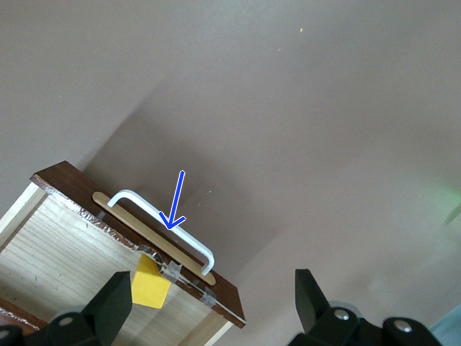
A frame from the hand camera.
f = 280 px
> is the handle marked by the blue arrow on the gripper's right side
No.
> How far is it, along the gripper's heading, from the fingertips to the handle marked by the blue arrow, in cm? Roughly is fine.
20
